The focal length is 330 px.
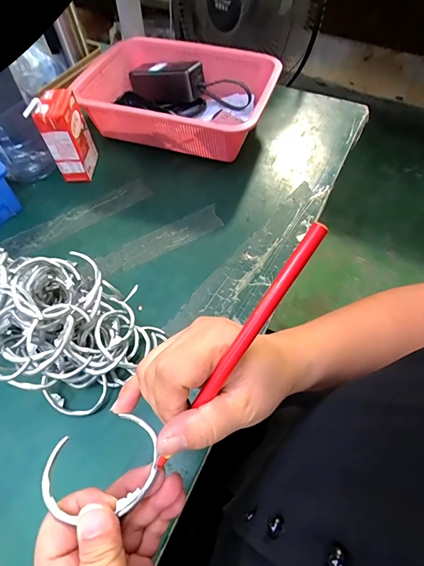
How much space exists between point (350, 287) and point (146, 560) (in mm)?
1189

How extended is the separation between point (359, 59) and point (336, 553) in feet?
6.62

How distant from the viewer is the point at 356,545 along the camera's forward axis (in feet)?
0.49

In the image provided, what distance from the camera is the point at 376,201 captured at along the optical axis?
4.723 ft

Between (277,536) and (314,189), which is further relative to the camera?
(314,189)

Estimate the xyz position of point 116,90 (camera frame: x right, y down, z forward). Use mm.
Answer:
(-173, -346, 590)

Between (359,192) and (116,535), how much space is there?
153.1cm

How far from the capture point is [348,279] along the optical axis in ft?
4.11

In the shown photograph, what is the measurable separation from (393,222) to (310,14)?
1025 mm

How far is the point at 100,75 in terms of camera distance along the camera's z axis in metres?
0.54

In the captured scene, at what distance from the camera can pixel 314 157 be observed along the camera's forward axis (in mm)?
514

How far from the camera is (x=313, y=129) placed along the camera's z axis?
1.782 feet

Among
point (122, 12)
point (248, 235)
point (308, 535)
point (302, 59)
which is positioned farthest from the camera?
point (302, 59)

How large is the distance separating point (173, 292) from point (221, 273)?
0.214ft

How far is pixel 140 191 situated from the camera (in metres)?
0.49

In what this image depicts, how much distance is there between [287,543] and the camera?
17.3cm

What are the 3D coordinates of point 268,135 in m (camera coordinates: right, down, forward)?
(0.097, -0.252, 0.561)

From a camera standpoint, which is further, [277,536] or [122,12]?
[122,12]

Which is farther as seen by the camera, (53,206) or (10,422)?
(53,206)

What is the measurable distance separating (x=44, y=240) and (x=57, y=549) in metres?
0.37

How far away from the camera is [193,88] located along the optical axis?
54.4cm

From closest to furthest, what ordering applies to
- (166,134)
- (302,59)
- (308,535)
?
(308,535) → (166,134) → (302,59)

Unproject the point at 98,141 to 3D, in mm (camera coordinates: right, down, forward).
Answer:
(-191, -239, 552)
